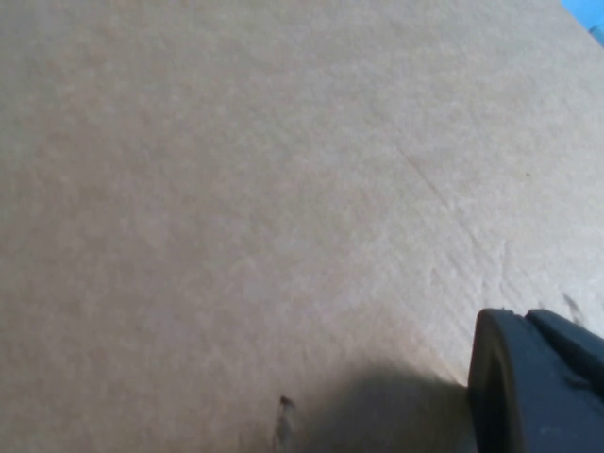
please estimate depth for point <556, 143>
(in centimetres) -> 20.2 cm
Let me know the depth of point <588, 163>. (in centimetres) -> 20.4 cm
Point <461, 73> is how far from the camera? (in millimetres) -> 201 mm
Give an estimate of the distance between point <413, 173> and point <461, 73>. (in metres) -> 0.059 m
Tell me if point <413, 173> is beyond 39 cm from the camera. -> No
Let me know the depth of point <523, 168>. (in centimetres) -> 18.5 cm
